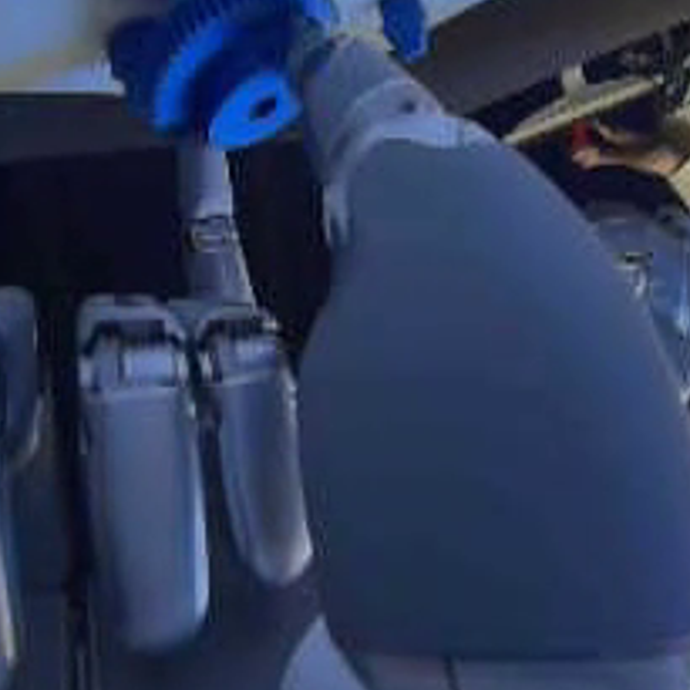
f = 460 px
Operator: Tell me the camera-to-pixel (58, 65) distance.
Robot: 120 millimetres
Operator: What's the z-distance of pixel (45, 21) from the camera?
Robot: 96 millimetres
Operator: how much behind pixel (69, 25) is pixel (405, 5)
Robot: 59 millimetres
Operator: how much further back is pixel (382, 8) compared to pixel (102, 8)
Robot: 64 millimetres
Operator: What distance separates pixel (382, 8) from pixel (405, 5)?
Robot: 11 millimetres
